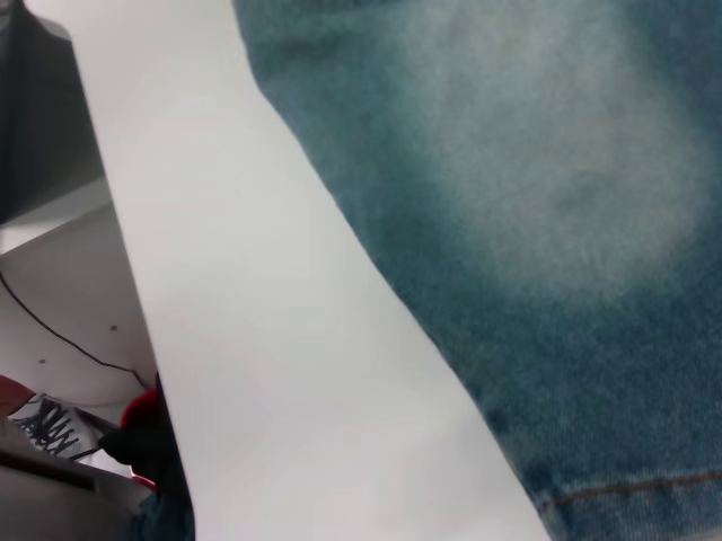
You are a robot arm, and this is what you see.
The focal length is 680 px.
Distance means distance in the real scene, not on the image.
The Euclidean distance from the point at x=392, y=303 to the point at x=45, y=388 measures 93.4 centimetres.
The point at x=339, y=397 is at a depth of 27.7 centimetres.
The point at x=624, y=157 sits 27.9 centimetres from the camera.
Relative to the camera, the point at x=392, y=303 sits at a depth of 28.9 centimetres.
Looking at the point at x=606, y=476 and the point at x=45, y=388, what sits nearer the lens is the point at x=606, y=476.
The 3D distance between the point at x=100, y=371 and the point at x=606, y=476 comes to 95.2 centimetres.
